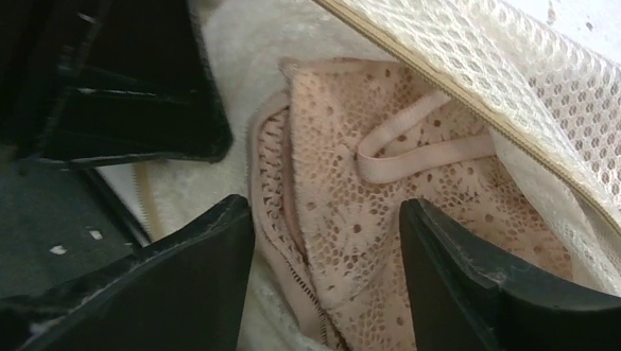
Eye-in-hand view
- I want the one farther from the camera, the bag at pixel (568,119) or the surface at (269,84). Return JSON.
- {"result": "surface at (269,84)"}
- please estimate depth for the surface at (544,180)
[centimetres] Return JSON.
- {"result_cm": 12.4}
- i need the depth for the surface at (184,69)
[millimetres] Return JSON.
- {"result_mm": 146}
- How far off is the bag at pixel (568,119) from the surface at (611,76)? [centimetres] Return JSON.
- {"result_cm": 2.2}
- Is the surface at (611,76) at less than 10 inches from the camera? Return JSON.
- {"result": true}
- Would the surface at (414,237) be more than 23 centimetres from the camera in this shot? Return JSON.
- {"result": false}
